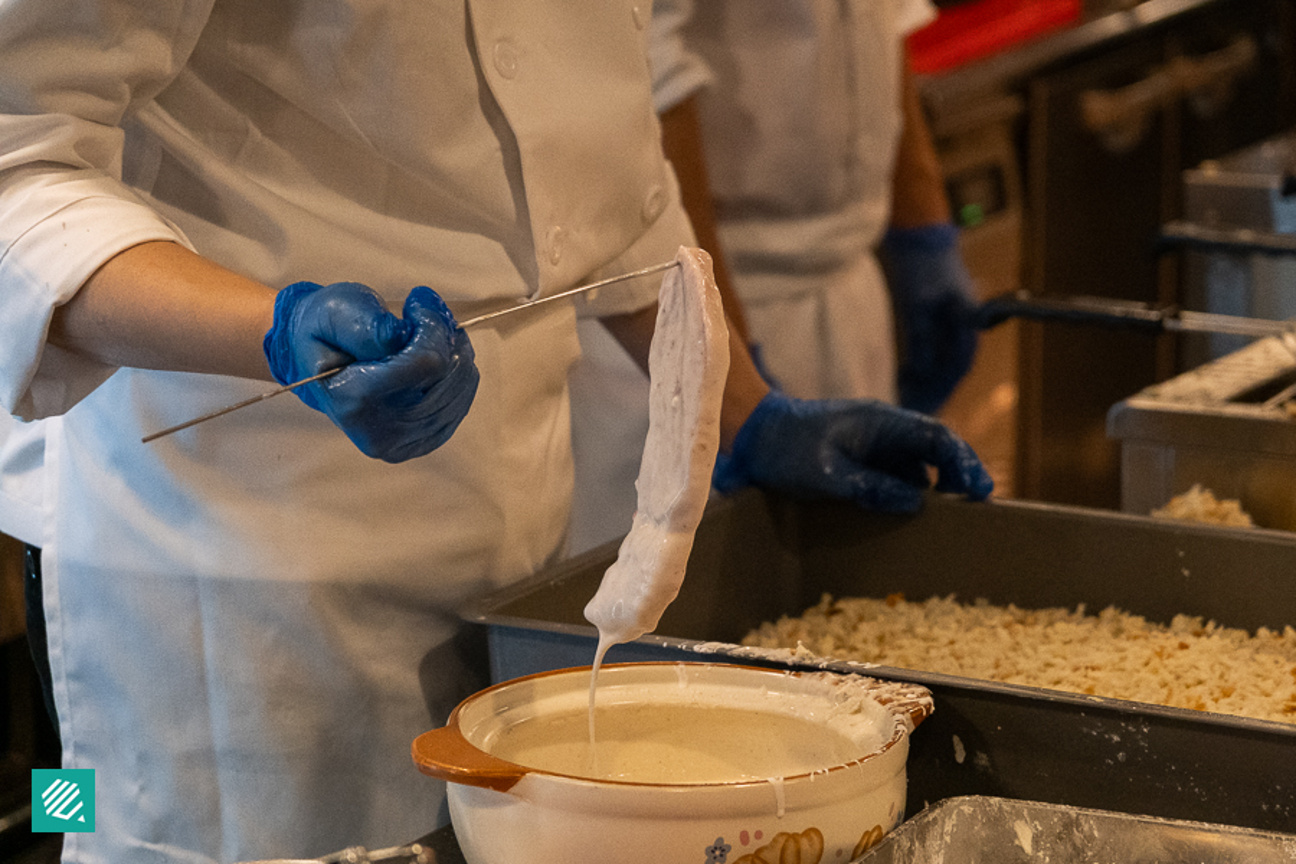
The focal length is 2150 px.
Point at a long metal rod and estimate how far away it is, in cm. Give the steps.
Pixel: (465, 326)
Endpoints: (146, 438), (677, 261)
Apparent span = √((677 - 146)² + (438 - 261)²) = 560 px
Actual span ≈ 31.9 cm
Distance from the camera = focal length · actual span / apparent span = 2150 · 31.9 / 560 = 122.5 cm
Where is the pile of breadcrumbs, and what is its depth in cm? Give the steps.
Pixel: (1206, 509)
Endpoints: (1154, 510), (1250, 514)
Apparent span = √((1250 - 1154)² + (514 - 510)²) = 96 px
Actual span ≈ 7.3 cm
Distance from the camera = focal length · actual span / apparent span = 2150 · 7.3 / 96 = 163.5 cm
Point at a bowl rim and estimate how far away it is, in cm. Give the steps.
Pixel: (507, 774)
Endpoints: (412, 752), (930, 709)
Apparent span = √((930 - 412)² + (752 - 709)²) = 520 px
Actual span ≈ 26.7 cm
Distance from the camera = focal length · actual span / apparent span = 2150 · 26.7 / 520 = 110.4 cm
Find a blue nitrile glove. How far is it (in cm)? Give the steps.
Pixel: (848, 454)
Endpoints: (722, 454), (984, 468)
Apparent span = √((984 - 722)² + (468 - 454)²) = 262 px
Actual span ≈ 19.6 cm
Distance from the camera = focal length · actual span / apparent span = 2150 · 19.6 / 262 = 160.8 cm
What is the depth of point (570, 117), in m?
1.413
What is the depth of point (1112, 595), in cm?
155.0
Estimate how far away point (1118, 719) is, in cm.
114.3
